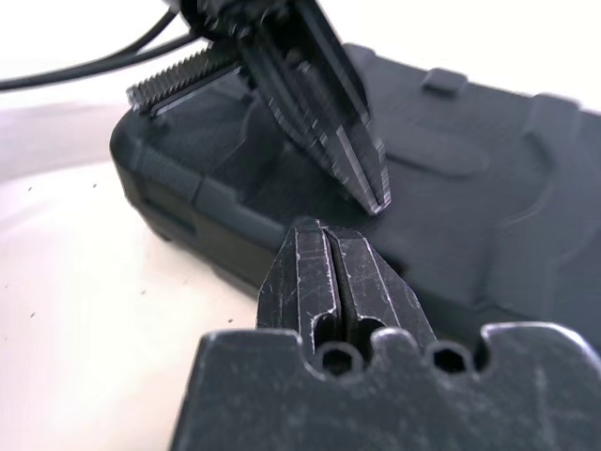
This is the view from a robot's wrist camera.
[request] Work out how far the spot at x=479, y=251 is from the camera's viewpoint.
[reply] I'd say 12.0 cm.
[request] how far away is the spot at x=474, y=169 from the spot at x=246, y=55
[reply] Best guess: 9.6 cm.
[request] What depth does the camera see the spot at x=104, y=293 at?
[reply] Somewhere near 17.9 cm.
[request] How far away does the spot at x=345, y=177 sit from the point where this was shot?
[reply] Somewhere near 12.3 cm.
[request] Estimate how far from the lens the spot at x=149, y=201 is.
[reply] Approximately 16.4 cm.
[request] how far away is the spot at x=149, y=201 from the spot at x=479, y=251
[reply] About 13.3 cm apart.
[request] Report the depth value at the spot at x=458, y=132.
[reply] 15.8 cm from the camera.
